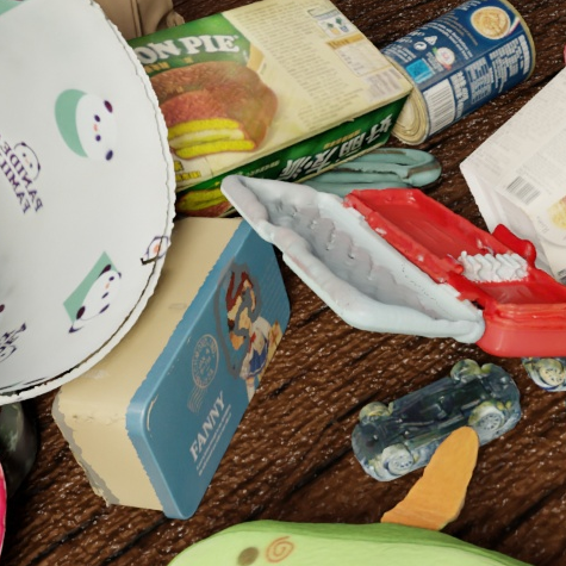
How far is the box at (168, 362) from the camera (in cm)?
60.5
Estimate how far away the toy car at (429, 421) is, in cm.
56.7
